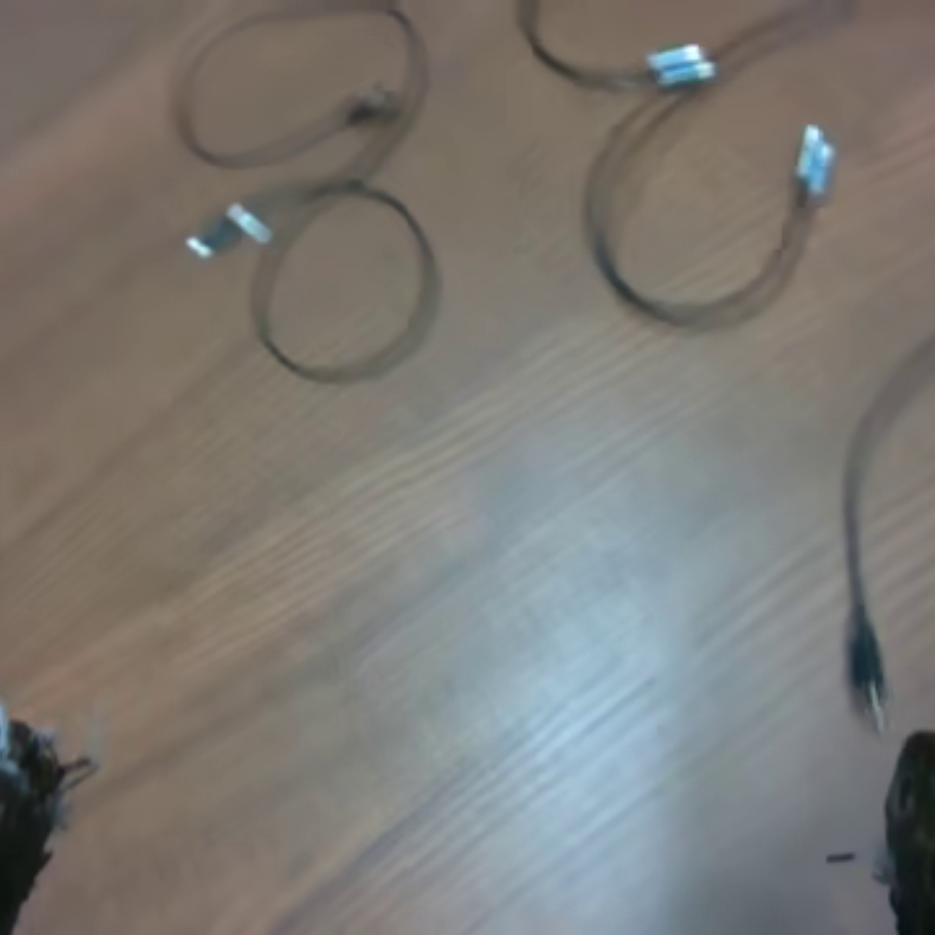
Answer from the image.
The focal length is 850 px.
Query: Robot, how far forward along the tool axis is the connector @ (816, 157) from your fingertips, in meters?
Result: The approach-axis offset between the TCP and the connector @ (816, 157) is 0.407 meters.
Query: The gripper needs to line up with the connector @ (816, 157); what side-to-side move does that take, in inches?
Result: Compared with the fingertips, the connector @ (816, 157) sits off to the side by 6.9 inches right.
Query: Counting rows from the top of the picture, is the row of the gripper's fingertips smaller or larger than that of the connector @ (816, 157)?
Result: The row number is larger for the gripper's fingertips.
